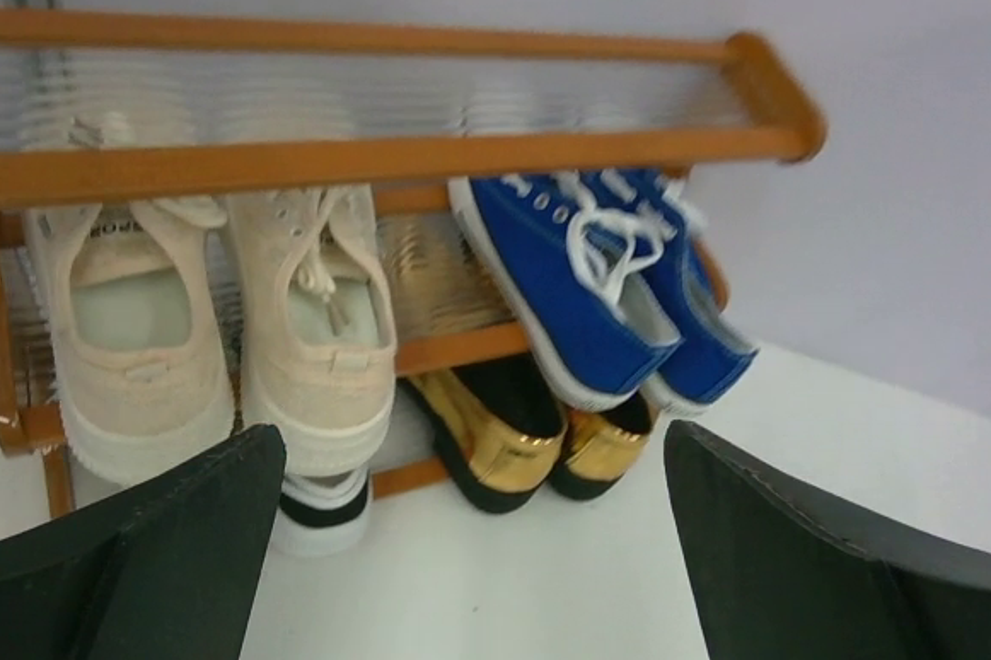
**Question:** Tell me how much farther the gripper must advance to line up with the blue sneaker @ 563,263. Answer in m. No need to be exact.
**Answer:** 0.23 m from the fingertips.

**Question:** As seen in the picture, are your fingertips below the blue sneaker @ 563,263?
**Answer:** Yes.

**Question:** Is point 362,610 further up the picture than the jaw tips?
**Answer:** No.

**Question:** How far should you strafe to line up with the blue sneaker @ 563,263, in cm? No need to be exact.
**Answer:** About 6 cm to the right, I think.

